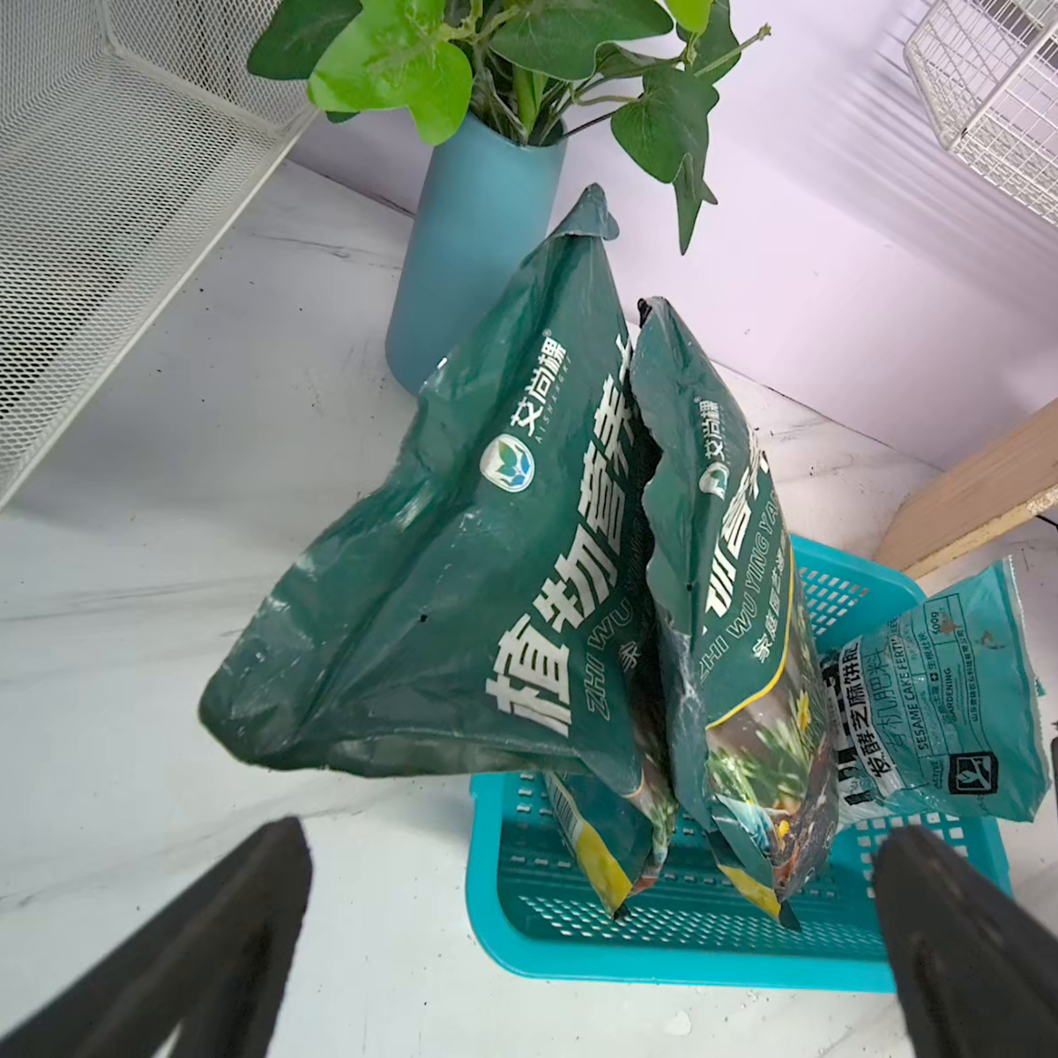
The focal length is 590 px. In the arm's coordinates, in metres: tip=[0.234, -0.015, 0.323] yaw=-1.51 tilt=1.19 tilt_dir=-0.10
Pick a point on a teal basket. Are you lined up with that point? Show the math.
Teal basket: pixel (689, 935)
Where the gripper would land if lowered straight down: (389, 986)
Offset right in the picture ~ 0.134 m
Offset up in the picture ~ 0.018 m
Picture right, in the arm's axes = (cos(yaw), sin(yaw)) = (cos(-1.51), sin(-1.51)) = (0.061, -0.998)
Picture up, in the arm's axes = (-sin(yaw), cos(yaw)) = (0.998, 0.061)
Move = offset right * picture right + offset up * picture up = 0.134 * (0.061, -0.998) + 0.018 * (0.998, 0.061) = (0.026, -0.133) m
New position = tip + move = (0.234, -0.015) + (0.026, -0.133) = (0.260, -0.148) m
Distance to move = sqrt(0.026**2 + (-0.133)**2) = 0.136 m
Lined up (within 0.02 m)? 0.136 >= 0.02, so no
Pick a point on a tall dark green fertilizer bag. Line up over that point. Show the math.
Tall dark green fertilizer bag: pixel (448, 644)
Where the gripper would land if lowered straight down: (389, 986)
Offset right in the picture ~ -0.025 m (measured in the arm's xy plane; from this camera angle, the point appears right of the landing spot)
Offset up in the picture ~ 0.061 m
Picture right, in the arm's axes = (cos(yaw), sin(yaw)) = (cos(-1.51), sin(-1.51)) = (0.061, -0.998)
Picture up, in the arm's axes = (-sin(yaw), cos(yaw)) = (0.998, 0.061)
Move = offset right * picture right + offset up * picture up = -0.025 * (0.061, -0.998) + 0.061 * (0.998, 0.061) = (0.059, 0.029) m
New position = tip + move = (0.234, -0.015) + (0.059, 0.029) = (0.293, 0.014) m
Distance to move = sqrt(0.059**2 + 0.029**2) = 0.066 m
Lined up to begin with (within 0.02 m)? 0.066 >= 0.02, so no
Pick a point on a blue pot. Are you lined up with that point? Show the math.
Blue pot: pixel (488, 192)
Where the gripper would land if lowered straight down: (389, 986)
Offset right in the picture ~ -0.046 m (measured in the arm's xy plane; from this camera angle, the point appears right of the landing spot)
Offset up in the picture ~ 0.340 m
Picture right, in the arm's axes = (cos(yaw), sin(yaw)) = (cos(-1.51), sin(-1.51)) = (0.061, -0.998)
Picture up, in the arm's axes = (-sin(yaw), cos(yaw)) = (0.998, 0.061)
Move = offset right * picture right + offset up * picture up = -0.046 * (0.061, -0.998) + 0.340 * (0.998, 0.061) = (0.337, 0.067) m
New position = tip + move = (0.234, -0.015) + (0.337, 0.067) = (0.571, 0.052) m
Distance to move = sqrt(0.337**2 + 0.067**2) = 0.344 m
Lined up (within 0.02 m)? 0.344 >= 0.02, so no
